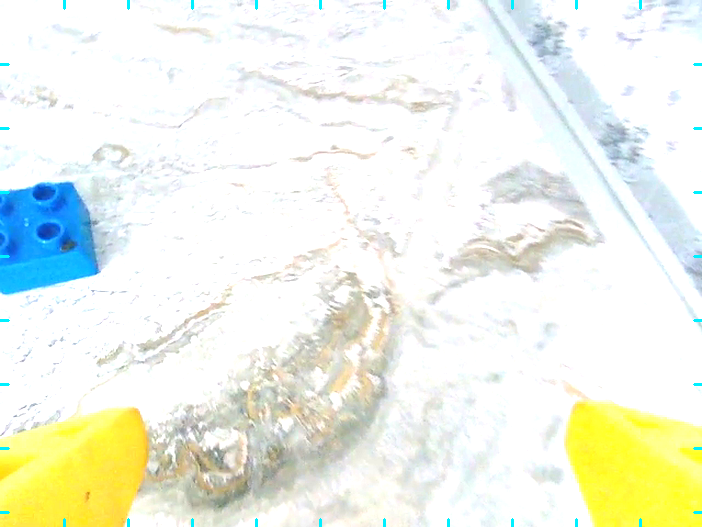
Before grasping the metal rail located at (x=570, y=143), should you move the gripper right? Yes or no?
yes
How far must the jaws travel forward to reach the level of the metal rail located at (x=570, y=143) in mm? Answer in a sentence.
Counting only the direction the gripper points, the metal rail located at (x=570, y=143) is ahead of the jaw tips by 218 millimeters.
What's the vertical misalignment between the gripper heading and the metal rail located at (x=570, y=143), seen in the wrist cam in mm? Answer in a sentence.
In the end effector's frame, the metal rail located at (x=570, y=143)'s up/down displacement from the approach line is 24 millimeters up.
